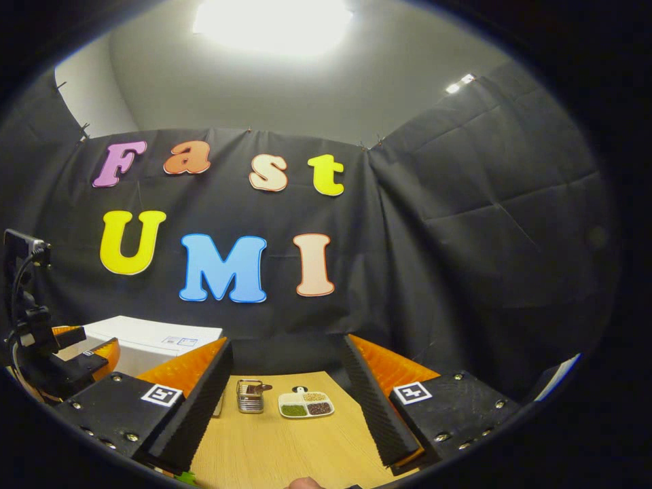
Guess how far the divided dish is from the lens. A rough figure will do. Don't use digits.
Answer: Forty-seven centimetres.
Range to the black cloth wall at (x=462, y=272)? A rough figure will do. Don't use digits.
Answer: Sixty-five centimetres.
